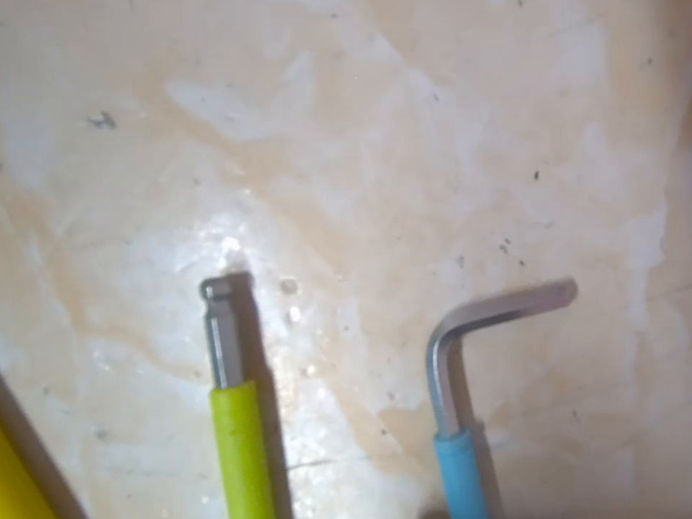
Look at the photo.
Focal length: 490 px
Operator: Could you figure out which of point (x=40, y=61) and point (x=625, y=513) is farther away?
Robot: point (x=40, y=61)
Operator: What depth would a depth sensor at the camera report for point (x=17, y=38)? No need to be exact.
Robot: 108mm
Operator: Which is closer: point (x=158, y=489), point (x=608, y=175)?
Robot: point (x=608, y=175)
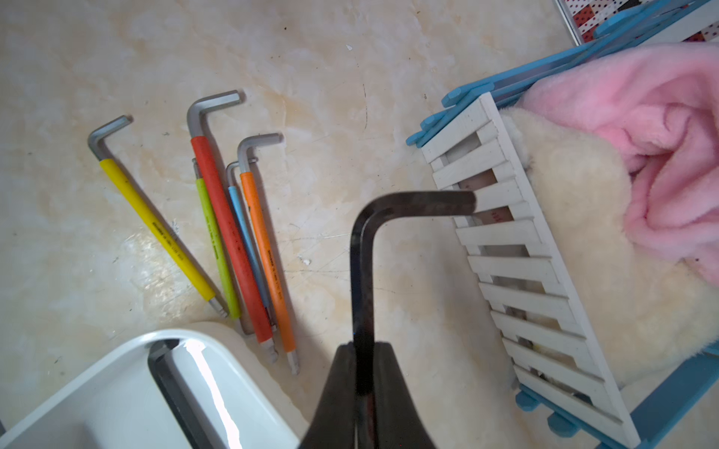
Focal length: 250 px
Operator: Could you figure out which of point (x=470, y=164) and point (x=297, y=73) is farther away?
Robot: point (x=297, y=73)
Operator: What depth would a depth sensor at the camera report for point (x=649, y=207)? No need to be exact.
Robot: 193mm
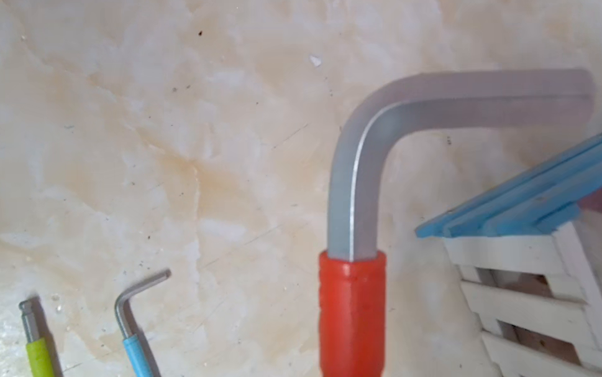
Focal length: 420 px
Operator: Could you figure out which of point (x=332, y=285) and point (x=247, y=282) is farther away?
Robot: point (x=247, y=282)
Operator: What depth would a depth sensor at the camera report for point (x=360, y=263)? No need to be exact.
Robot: 82mm
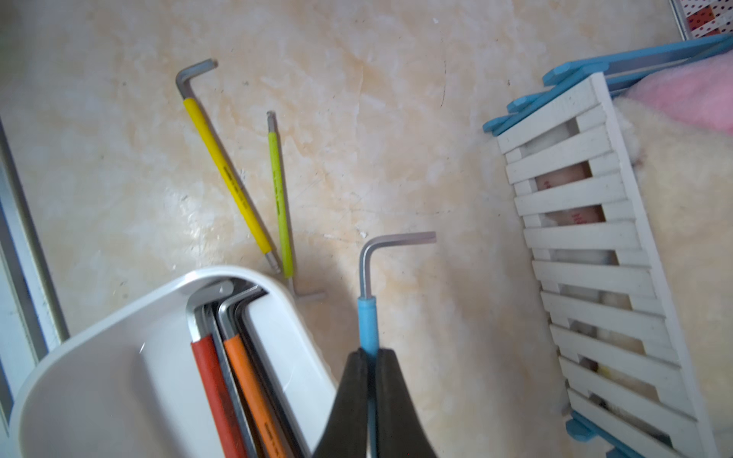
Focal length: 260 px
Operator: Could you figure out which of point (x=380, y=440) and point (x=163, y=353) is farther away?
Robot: point (x=163, y=353)
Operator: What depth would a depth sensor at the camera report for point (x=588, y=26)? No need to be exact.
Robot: 308mm
